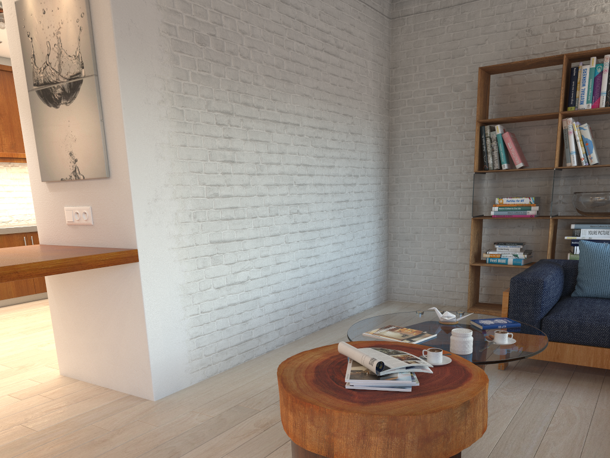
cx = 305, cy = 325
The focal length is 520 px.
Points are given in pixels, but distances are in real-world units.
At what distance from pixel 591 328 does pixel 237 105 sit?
2653 mm

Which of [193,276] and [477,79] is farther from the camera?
[477,79]

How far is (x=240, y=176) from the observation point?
11.7 feet

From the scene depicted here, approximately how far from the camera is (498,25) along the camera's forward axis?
4618 millimetres

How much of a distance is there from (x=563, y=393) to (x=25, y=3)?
3838mm

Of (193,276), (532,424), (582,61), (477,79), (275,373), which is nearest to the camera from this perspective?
(532,424)

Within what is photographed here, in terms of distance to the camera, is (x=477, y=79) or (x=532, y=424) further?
(x=477, y=79)

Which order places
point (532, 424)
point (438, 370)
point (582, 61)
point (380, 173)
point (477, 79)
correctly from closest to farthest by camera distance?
point (438, 370) → point (532, 424) → point (582, 61) → point (477, 79) → point (380, 173)

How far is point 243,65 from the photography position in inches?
137

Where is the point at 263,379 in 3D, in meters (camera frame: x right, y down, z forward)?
(-0.28, 0.36, 3.46)

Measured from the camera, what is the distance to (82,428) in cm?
281

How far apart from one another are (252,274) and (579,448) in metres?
2.35

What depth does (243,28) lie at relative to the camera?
3.43 m

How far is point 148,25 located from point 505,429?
2.85 meters

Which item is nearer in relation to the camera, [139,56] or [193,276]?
[139,56]

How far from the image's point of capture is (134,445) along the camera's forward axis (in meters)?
2.59

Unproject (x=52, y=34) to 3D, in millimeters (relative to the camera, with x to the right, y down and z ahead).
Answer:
(-1402, -1612, 2880)

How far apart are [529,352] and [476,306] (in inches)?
101

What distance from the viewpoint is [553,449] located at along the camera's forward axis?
2422 mm

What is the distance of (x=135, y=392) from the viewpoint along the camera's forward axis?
323 centimetres

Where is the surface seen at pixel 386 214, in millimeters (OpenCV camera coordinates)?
(866, -1180, 5533)

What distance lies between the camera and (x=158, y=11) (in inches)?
113

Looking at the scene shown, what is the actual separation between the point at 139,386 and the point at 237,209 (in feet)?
4.44
